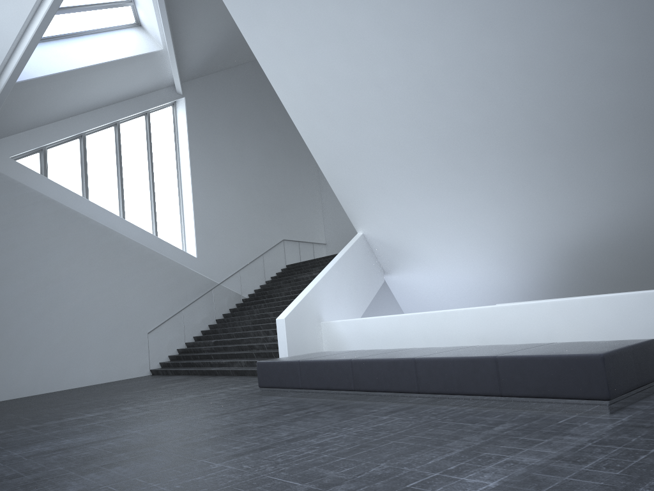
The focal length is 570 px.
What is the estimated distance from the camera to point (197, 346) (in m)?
18.2

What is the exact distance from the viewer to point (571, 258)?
13.1 meters

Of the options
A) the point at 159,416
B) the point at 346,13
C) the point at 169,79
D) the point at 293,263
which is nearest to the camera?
the point at 159,416

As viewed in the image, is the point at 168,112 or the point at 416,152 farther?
the point at 168,112

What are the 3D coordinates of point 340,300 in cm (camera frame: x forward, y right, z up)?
(1545, 36, -151)

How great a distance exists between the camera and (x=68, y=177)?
16669mm

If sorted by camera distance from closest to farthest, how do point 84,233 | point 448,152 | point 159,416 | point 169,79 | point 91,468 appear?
point 91,468 → point 159,416 → point 448,152 → point 84,233 → point 169,79

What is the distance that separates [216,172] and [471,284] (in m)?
10.3

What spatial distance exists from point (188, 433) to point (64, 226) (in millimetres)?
10969

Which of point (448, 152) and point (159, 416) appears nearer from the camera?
point (159, 416)

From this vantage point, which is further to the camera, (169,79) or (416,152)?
(169,79)

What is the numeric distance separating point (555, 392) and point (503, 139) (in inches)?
262

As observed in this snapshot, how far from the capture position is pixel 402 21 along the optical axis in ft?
33.4

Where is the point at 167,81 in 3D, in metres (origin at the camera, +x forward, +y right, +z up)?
(19.43, -5.47, 5.62)

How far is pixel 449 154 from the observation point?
12486 mm

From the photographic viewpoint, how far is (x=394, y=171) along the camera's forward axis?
558 inches

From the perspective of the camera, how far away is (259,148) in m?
23.8

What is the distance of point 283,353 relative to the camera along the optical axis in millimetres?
12395

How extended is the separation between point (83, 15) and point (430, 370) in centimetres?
1350

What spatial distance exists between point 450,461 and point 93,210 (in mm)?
14706

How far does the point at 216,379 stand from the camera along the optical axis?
1342 cm

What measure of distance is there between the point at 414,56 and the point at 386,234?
720 centimetres

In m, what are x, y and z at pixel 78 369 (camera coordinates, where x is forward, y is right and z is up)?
(15.34, -6.74, -3.37)
